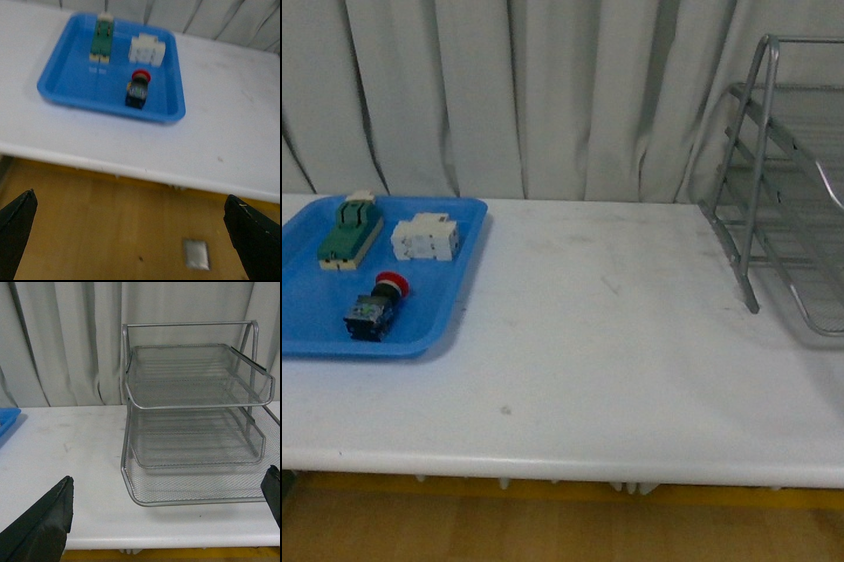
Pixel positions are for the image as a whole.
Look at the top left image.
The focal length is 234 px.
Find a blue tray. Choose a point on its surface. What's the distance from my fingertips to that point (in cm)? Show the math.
Where the fingertips would meet: at (126, 192), depth ~ 10.2 cm
Blue tray: at (71, 81), depth ~ 45.6 cm
Forward = object depth - fingertip depth = 45.6 - 10.2 = 35.4 cm
Right of the fingertips ~ -7.6 cm
Down from the fingertips ~ -14.2 cm
Total distance = sqrt(forward**2 + right**2 + down**2) = sqrt(35.4**2 + (-7.6)**2 + (-14.2)**2) = 38.9 cm
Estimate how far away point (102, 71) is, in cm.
49.0
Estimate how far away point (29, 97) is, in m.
0.419
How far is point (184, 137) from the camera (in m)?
0.414
